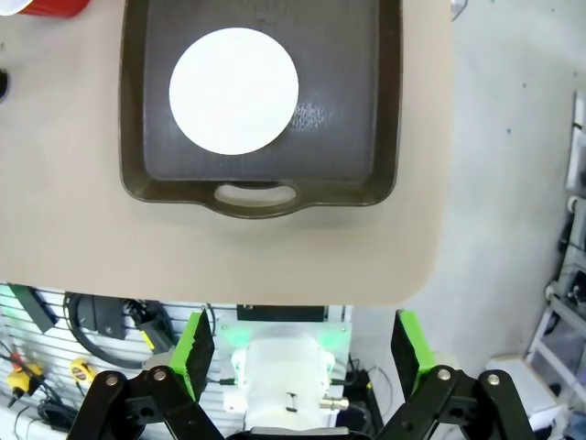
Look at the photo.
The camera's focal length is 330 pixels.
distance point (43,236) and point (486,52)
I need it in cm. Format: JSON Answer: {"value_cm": 154.0}
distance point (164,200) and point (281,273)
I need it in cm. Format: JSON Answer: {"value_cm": 15.6}
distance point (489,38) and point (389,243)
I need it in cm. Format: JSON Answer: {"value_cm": 128.1}
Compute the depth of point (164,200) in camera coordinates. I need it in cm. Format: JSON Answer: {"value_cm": 32.2}
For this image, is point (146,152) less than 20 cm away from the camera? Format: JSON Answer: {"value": false}
